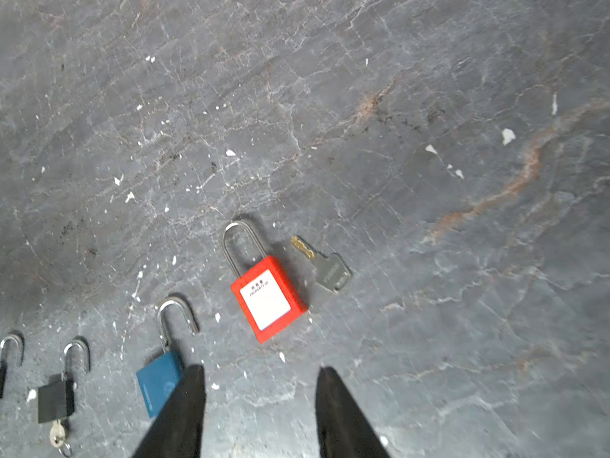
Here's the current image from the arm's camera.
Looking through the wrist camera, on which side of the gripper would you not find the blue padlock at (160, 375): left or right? right
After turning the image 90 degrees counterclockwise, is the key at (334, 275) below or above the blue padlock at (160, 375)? above
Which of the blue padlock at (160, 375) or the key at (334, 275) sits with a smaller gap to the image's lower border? the blue padlock
